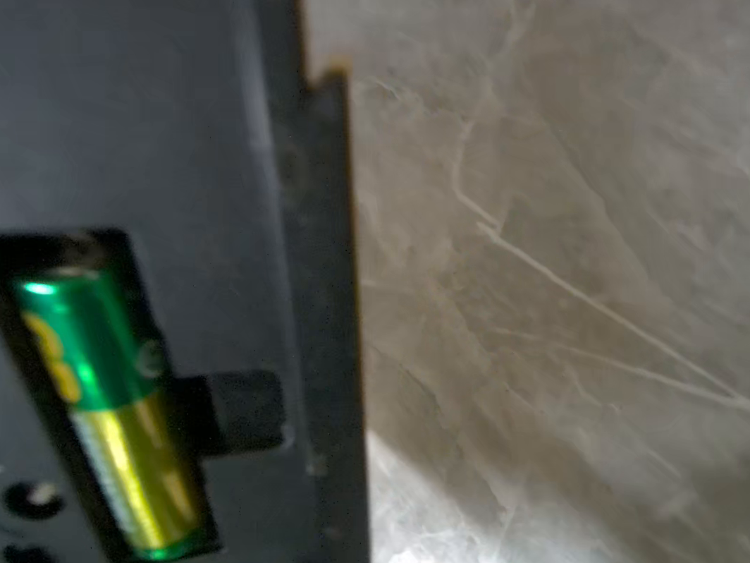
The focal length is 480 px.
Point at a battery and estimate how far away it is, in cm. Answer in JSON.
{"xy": [108, 366], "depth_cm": 6.0}
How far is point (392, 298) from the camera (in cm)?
17.1
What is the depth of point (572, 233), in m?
0.138
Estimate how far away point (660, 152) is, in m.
0.127
